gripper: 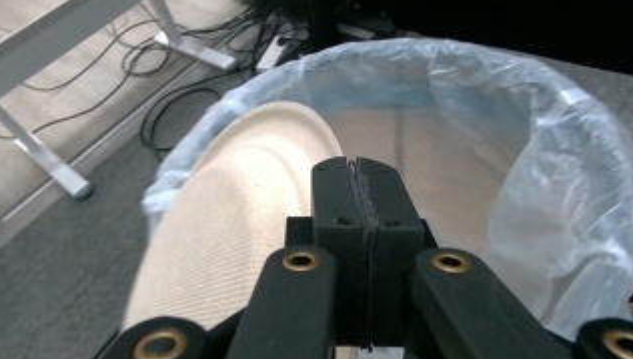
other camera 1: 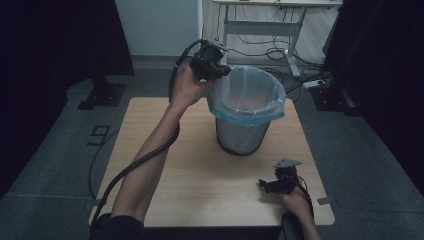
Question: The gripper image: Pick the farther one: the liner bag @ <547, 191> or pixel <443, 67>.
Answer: Pixel <443, 67>

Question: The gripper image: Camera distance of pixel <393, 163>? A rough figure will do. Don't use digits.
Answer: Thirty-six centimetres

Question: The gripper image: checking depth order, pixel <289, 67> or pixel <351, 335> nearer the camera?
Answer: Pixel <351, 335>

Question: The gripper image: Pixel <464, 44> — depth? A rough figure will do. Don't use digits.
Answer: Twenty-seven centimetres

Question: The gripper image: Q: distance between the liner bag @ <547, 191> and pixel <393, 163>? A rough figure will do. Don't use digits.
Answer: Fourteen centimetres

